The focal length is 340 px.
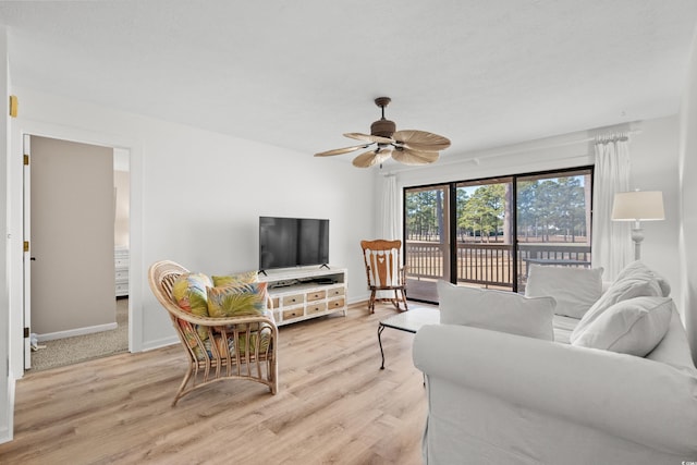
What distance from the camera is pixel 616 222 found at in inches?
141

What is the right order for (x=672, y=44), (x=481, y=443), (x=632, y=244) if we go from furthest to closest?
1. (x=632, y=244)
2. (x=672, y=44)
3. (x=481, y=443)

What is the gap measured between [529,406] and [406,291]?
4.77 meters

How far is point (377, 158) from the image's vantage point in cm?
296

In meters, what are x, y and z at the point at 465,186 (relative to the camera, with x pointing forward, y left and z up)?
(5.08, -1.77, 0.69)

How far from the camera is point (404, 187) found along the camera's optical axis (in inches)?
226

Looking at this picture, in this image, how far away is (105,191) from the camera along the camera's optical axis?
13.1ft

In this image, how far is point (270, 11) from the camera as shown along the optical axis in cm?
180

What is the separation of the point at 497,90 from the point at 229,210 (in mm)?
3097

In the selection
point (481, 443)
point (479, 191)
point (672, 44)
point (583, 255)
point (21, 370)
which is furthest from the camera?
point (479, 191)

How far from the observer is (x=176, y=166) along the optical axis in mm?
3604

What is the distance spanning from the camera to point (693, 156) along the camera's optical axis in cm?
201

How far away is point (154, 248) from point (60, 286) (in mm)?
1316

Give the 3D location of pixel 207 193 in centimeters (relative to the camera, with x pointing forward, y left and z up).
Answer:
(384, 162, 45)

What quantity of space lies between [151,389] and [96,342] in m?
1.62

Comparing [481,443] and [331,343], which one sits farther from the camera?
[331,343]

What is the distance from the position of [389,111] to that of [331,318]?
2779 millimetres

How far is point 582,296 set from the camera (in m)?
2.88

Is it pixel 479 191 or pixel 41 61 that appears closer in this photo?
pixel 41 61

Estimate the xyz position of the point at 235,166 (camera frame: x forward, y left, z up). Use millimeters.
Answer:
(4117, 1384, 816)

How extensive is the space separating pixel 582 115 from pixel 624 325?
3050mm

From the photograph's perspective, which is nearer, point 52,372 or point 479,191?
point 52,372

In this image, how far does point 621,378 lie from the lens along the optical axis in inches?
39.0
